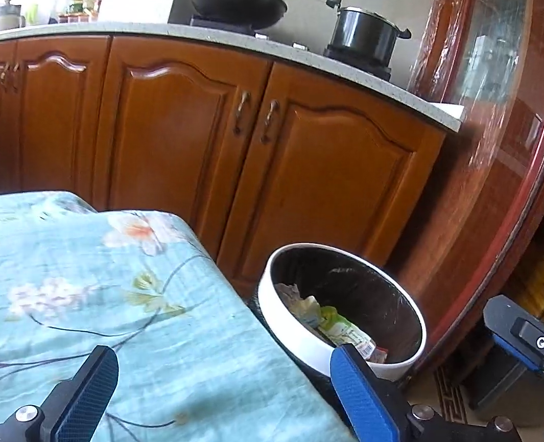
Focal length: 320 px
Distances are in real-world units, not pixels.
The segment joining pixel x=80, y=137 and pixel x=205, y=152 has a length of 42.0cm.
Checking pixel x=498, y=240 against pixel x=81, y=178, the farther from the camera turns out to be pixel x=81, y=178.
The distance from the camera to pixel x=205, y=152 exceeds that to pixel x=267, y=418 by 61.7cm.
By my estimate, pixel x=94, y=216 is 36.4cm from the camera.
The depth of pixel x=445, y=42 is 96.0cm.
The photo places pixel x=80, y=137 at a depth of 84.8cm.
The distance of pixel x=445, y=42 from pixel x=498, y=240 is about 91.9cm.
